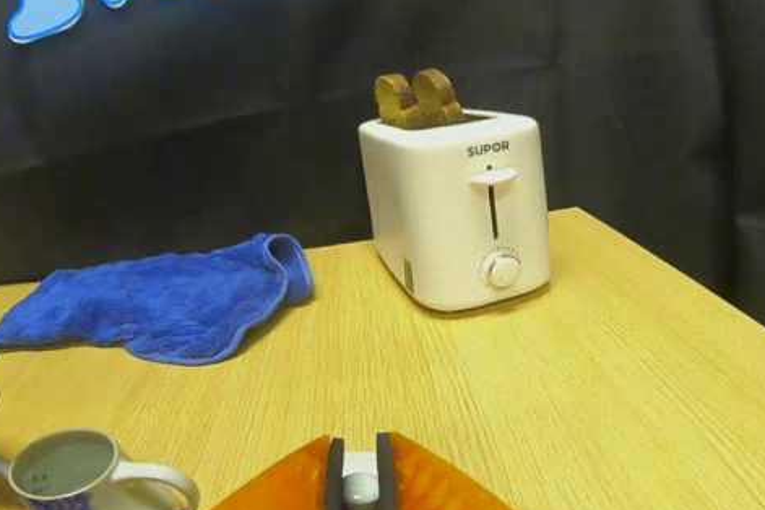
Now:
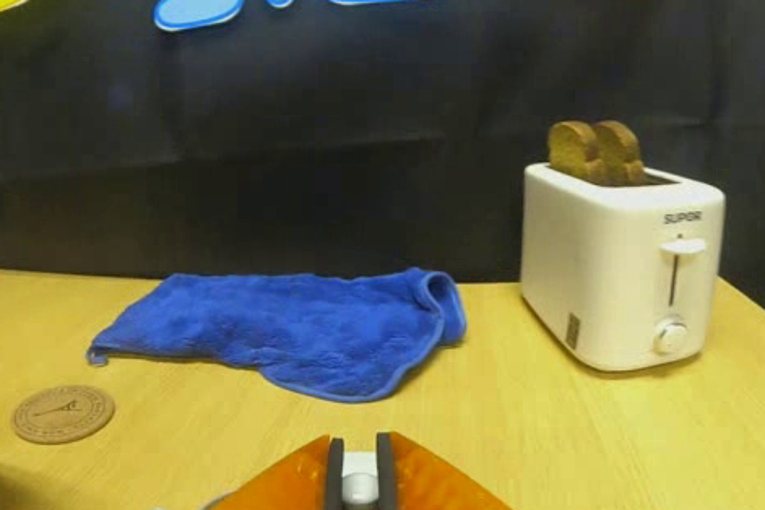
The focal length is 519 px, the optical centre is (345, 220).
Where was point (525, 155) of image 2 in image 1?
[359, 114]
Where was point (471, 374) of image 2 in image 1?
[317, 328]
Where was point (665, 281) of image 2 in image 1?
[484, 214]
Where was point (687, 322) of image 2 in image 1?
[519, 253]
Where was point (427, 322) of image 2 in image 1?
[273, 283]
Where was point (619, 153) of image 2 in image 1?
[435, 97]
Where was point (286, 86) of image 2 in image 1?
[128, 81]
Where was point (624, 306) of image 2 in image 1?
[448, 243]
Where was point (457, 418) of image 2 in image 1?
[298, 371]
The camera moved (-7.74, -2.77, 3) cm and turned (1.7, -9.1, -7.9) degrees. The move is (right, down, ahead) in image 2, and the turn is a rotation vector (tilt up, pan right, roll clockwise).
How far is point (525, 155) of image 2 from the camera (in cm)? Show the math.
Same point in image 1: (359, 114)
Lens distortion: too large to triangulate
Depth ≈ 60.1 cm
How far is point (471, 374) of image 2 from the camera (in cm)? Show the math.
Same point in image 1: (317, 328)
Lens distortion: too large to triangulate
Depth ≈ 41.4 cm
